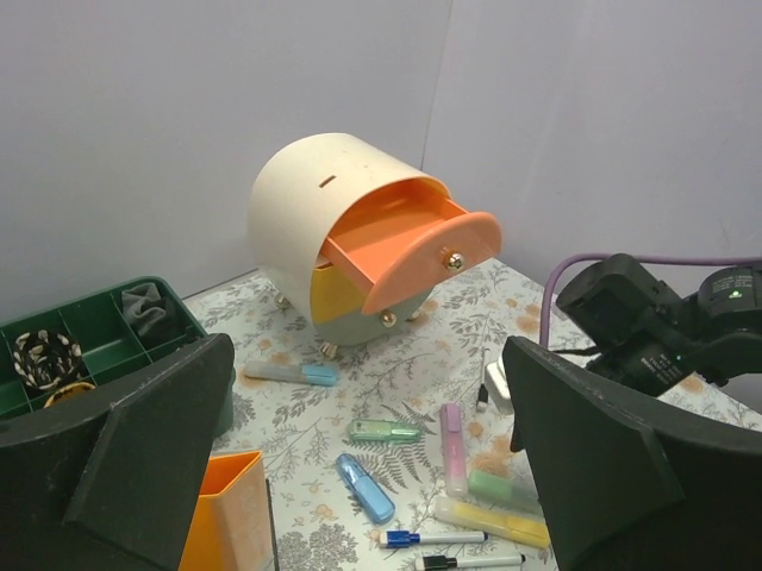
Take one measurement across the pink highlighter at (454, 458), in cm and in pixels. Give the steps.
Actual size ~ 11.3 cm
Opposite edges: (450, 403), (457, 497)
Size in pixels = sqrt((457 - 450)**2 + (497 - 403)**2) = 94 px
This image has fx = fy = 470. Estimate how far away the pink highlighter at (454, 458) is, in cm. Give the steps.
Depth = focal length * actual size / size in pixels = 470 * 11.3 / 94 = 56.5 cm
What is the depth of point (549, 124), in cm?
75.5
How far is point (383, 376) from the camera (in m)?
0.63
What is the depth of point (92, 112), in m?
0.51
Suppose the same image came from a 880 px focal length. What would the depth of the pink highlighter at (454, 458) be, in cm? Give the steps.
Depth = focal length * actual size / size in pixels = 880 * 11.3 / 94 = 105.8 cm
